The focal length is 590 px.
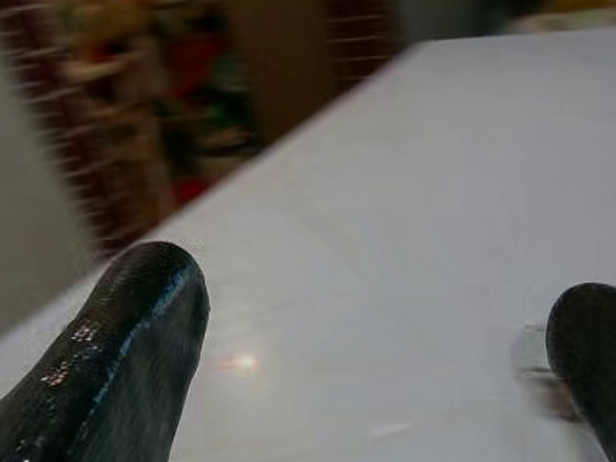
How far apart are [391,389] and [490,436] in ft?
0.17

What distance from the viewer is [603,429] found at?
0.282 ft

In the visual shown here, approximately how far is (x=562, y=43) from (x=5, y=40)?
78.6cm

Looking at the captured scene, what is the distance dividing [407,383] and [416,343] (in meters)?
0.03

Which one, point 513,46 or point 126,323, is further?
point 513,46

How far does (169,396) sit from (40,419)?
0.03 m

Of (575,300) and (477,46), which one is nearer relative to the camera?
(575,300)

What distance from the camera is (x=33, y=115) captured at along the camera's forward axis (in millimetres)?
844

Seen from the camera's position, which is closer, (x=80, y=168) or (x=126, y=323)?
(x=126, y=323)

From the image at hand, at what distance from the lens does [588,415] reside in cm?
9.2

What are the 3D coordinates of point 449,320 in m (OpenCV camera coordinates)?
(0.072, 0.045, 0.294)

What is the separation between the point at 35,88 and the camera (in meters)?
0.84

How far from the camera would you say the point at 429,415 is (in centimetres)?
24.1

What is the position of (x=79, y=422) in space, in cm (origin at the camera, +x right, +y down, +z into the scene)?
(-2.4, 2.0, 6.2)

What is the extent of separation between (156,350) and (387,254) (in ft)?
0.98

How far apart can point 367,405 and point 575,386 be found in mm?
168

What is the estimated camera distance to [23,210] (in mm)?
842

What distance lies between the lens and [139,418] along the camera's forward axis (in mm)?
75

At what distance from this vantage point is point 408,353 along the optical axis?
0.28 meters

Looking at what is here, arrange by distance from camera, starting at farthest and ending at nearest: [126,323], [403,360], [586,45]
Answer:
[586,45]
[403,360]
[126,323]

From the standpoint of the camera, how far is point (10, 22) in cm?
83.5

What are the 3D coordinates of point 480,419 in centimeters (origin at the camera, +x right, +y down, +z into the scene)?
(7.0, 7.7, 23.1)

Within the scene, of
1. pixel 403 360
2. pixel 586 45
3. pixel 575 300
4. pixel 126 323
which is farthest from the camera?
pixel 586 45
